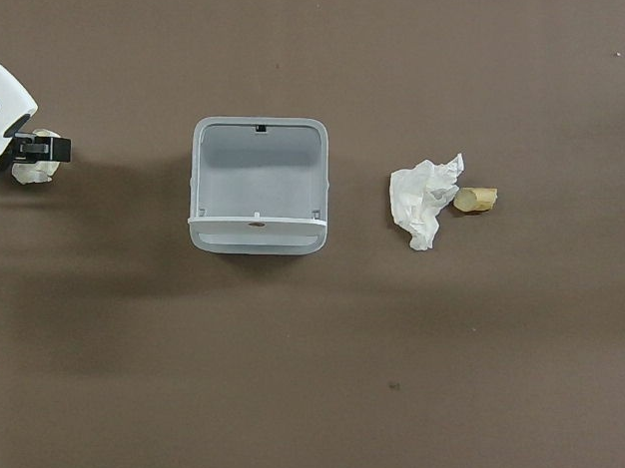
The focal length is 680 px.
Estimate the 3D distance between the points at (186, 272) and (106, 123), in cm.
22.3
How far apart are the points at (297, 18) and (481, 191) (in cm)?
33.3
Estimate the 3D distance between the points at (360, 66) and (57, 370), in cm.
54.8
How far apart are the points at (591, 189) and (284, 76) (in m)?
0.426
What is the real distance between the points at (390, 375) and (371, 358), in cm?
3.1
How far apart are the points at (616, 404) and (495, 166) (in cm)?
33.1
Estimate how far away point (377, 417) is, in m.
0.848
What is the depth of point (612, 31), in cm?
91.9
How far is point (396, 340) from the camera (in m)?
0.858
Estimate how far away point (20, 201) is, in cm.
87.8
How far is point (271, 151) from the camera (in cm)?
88.2
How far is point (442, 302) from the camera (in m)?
0.859
